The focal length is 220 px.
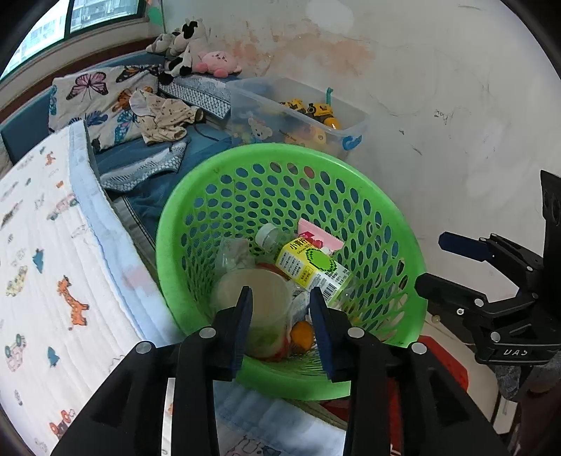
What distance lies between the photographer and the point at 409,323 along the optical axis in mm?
164

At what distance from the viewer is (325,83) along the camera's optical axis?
2.120ft

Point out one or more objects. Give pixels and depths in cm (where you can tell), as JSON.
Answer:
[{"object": "paper cup", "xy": [254, 298]}, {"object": "green basket", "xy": [224, 196], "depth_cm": 24.8}]

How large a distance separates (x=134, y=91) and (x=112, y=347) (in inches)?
42.91

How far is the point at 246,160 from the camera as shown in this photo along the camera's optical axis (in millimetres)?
237

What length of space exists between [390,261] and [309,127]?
16.75 inches

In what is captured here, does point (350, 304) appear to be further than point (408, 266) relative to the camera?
Yes

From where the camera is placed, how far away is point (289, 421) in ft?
0.33

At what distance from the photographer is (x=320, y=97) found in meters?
0.68

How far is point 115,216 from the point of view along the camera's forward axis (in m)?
0.15

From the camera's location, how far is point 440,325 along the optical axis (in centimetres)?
88.1

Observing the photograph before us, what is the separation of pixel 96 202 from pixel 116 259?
8.0 centimetres

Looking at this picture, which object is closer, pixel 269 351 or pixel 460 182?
pixel 269 351

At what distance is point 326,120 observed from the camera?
631 millimetres

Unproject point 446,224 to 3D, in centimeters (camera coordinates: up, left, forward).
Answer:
(5.8, -66.0, 66.9)

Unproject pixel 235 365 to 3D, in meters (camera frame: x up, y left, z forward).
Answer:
(-0.047, 0.016, 0.069)

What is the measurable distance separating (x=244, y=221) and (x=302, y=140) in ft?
1.20

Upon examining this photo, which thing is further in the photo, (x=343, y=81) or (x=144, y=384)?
(x=343, y=81)
